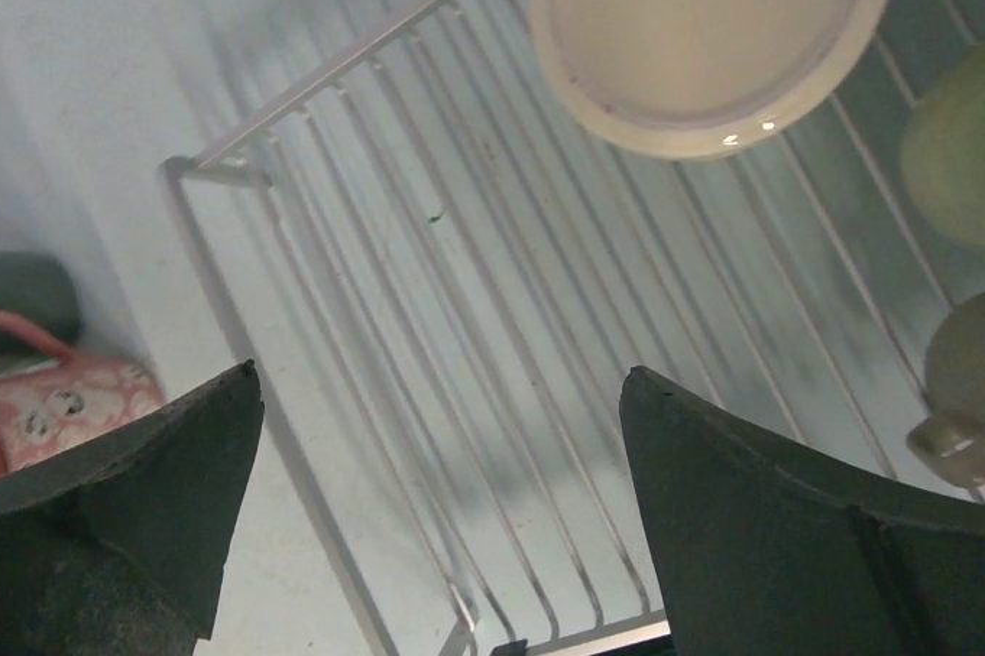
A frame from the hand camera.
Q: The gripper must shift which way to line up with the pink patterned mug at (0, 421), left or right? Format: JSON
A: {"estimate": "left"}
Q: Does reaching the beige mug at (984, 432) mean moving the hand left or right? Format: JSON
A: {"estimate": "right"}
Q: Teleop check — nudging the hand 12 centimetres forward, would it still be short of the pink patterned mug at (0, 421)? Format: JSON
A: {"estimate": false}
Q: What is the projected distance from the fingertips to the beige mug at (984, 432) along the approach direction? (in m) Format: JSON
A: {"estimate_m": 0.017}
